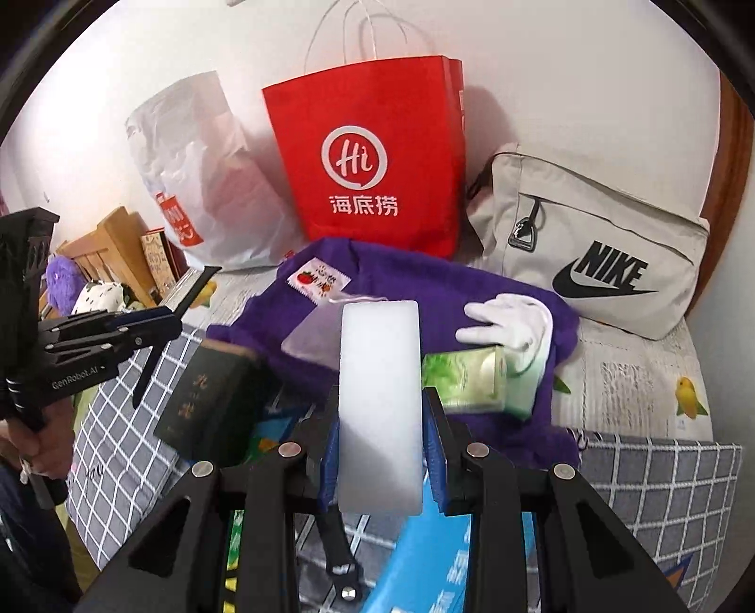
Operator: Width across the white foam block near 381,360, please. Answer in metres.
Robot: 0.027 metres.
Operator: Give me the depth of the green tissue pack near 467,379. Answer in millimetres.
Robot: 230 millimetres.
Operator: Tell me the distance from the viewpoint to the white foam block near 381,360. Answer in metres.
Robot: 0.098 metres.
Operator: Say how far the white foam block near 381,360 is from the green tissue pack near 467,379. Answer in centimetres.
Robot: 15.4 centimetres.
